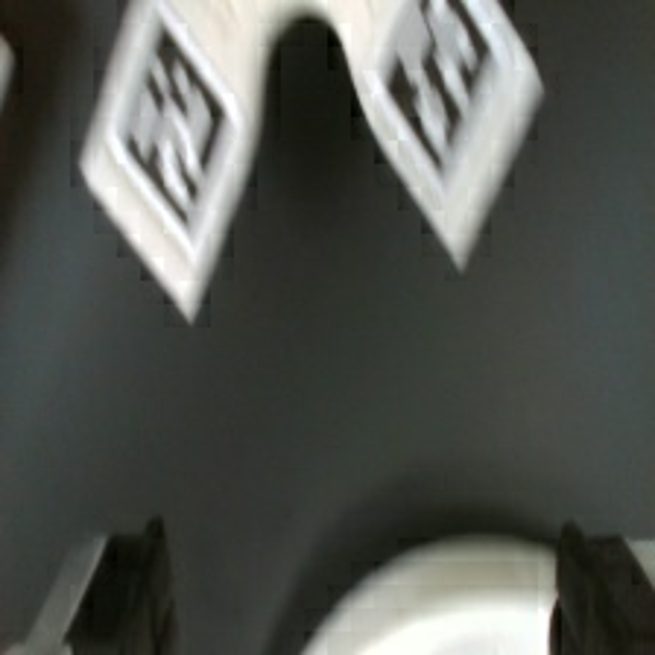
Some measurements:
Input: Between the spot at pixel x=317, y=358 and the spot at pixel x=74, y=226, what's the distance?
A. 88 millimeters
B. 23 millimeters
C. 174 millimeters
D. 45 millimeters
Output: A. 88 millimeters
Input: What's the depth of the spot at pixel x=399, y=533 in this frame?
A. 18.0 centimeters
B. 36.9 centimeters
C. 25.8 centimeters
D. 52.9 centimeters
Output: A. 18.0 centimeters
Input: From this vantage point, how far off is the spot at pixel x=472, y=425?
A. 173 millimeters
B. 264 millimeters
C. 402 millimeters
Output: A. 173 millimeters
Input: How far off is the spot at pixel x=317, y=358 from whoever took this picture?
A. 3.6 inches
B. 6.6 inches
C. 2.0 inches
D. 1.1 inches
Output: B. 6.6 inches
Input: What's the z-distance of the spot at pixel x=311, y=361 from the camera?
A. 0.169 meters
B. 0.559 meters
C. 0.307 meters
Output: A. 0.169 meters
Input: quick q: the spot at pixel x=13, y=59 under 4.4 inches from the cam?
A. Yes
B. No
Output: B. No
